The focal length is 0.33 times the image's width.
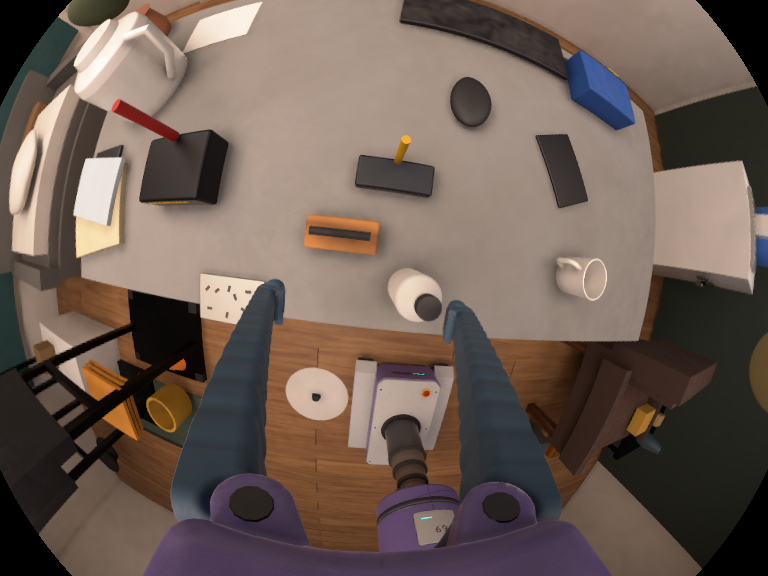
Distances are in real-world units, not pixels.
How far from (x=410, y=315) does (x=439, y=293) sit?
0.051m

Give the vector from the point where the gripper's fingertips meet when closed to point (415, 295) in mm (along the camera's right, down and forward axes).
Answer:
(63, -15, 31)

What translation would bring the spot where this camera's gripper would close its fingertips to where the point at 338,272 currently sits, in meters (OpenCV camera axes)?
(-0.062, -0.054, 0.165)

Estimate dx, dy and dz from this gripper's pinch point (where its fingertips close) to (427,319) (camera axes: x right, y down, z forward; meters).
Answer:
(0.075, 0.013, 0.003)

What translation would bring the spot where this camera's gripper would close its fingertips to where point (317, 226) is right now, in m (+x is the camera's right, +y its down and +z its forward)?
(-0.092, -0.131, 0.120)

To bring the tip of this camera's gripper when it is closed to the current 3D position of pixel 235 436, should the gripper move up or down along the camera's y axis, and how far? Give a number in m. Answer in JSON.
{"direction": "down", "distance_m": 0.016}

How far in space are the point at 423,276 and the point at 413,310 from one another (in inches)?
2.03

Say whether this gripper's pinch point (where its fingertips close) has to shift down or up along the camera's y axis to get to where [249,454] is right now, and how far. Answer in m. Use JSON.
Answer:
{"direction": "down", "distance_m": 0.019}

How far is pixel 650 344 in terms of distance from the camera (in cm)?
81.3

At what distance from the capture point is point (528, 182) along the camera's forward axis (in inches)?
18.28

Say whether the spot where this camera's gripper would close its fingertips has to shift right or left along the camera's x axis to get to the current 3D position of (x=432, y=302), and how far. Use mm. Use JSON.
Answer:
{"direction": "right", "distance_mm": 80}

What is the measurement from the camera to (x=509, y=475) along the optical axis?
51 mm

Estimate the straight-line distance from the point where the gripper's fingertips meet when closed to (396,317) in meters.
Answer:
0.195

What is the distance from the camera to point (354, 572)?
0.019 meters

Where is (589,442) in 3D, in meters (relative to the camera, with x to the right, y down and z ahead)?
(0.971, 0.730, 0.773)

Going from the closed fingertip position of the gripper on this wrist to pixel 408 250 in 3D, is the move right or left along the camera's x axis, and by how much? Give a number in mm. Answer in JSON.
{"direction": "right", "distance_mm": 68}

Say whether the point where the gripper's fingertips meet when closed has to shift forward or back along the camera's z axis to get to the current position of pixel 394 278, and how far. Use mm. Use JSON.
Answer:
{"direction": "forward", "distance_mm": 125}

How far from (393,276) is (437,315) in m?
0.160

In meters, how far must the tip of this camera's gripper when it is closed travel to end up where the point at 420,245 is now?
0.218

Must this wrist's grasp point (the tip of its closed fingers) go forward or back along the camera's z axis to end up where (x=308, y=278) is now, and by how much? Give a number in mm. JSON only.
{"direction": "forward", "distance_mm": 163}
